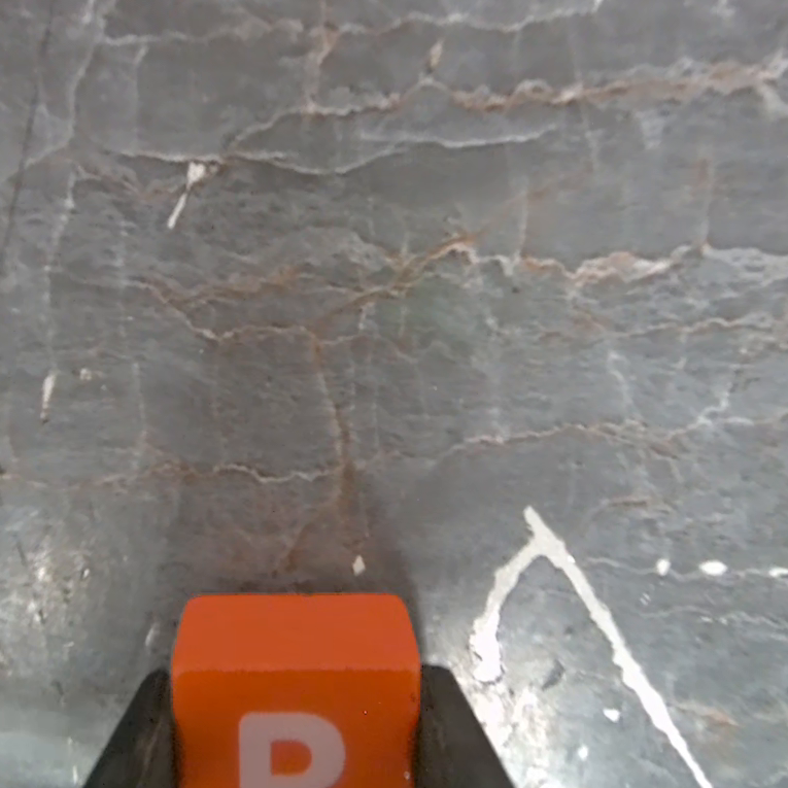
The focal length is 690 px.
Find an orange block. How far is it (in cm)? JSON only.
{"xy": [290, 672], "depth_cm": 8.1}
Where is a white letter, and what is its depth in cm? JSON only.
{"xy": [263, 727], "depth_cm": 8.1}
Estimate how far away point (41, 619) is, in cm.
9.8
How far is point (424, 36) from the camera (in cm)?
8.7
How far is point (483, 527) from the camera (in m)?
0.097
